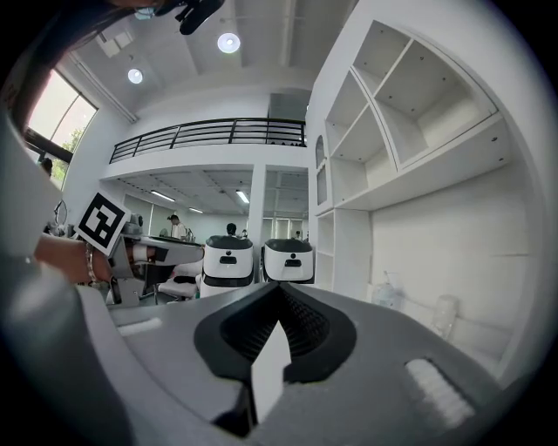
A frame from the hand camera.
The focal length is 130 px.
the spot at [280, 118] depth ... 350 cm.
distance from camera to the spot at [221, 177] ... 305 cm.
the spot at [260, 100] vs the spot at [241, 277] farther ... The spot at [260, 100].
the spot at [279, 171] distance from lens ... 239 cm.
